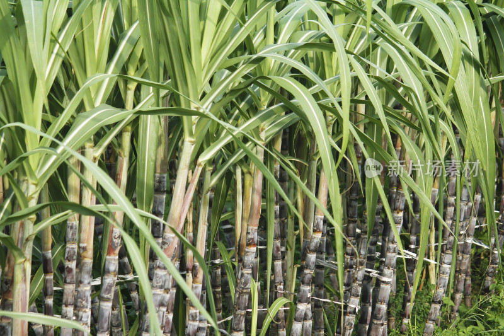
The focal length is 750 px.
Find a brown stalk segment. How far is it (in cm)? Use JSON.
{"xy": [172, 242], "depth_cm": 214.9}
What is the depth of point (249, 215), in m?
2.474
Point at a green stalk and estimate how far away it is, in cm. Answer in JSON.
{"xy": [85, 249], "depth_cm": 220.0}
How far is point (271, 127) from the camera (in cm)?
236.7
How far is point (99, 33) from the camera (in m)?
2.136
